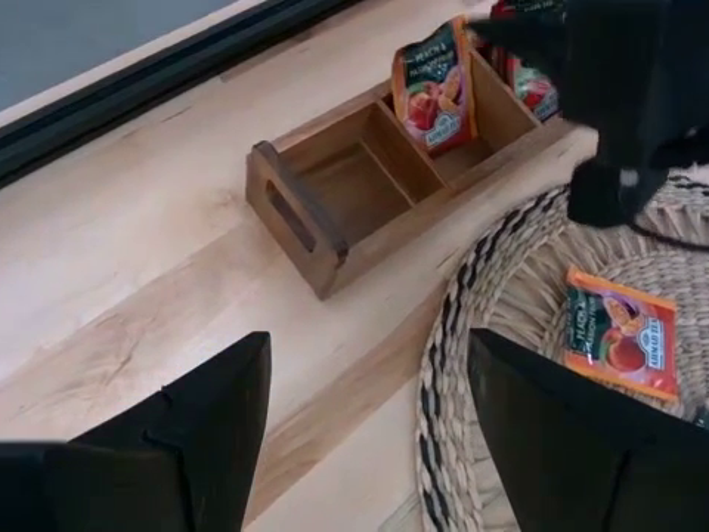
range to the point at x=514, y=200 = 32.1 cm.
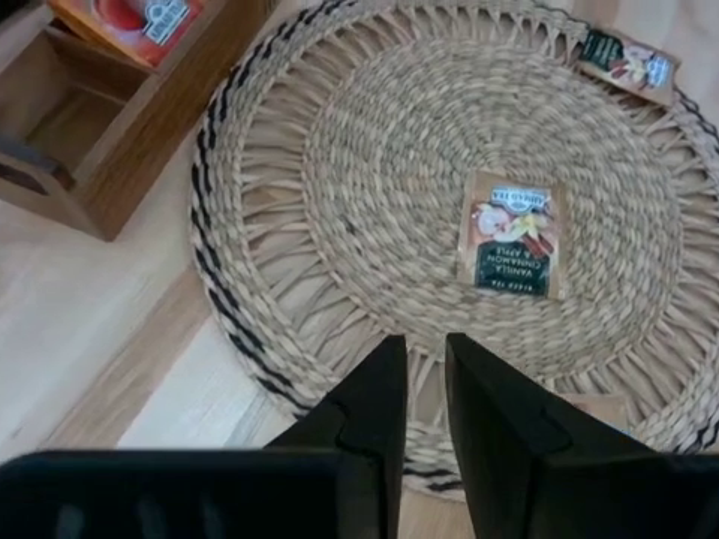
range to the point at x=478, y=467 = 8.1 cm.
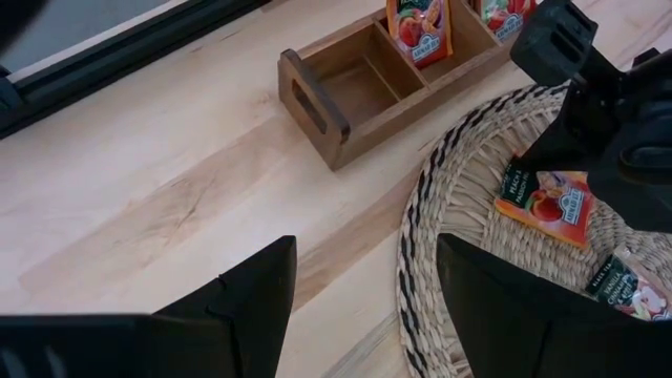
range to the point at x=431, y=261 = 25.5 cm.
